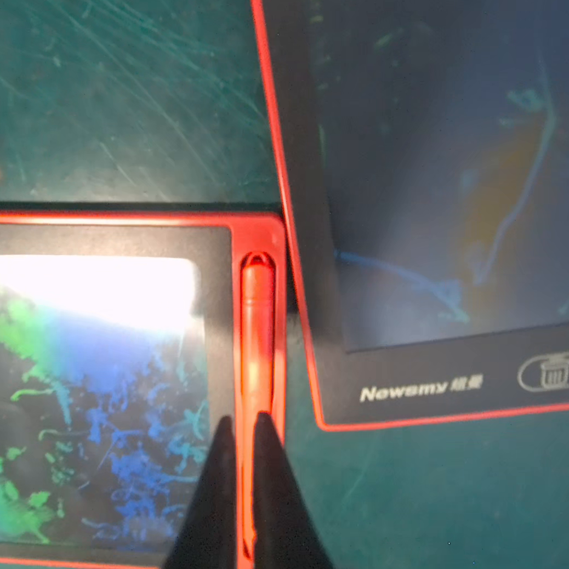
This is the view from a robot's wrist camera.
the tablet at <515, 97> from gripper fingertips: 10.5 cm.
the stylus at <259, 271> in-plane TCP correction: Right: 0.2 cm, up: 3.2 cm.
the stylus at <259, 271> camera depth: 10.6 cm.
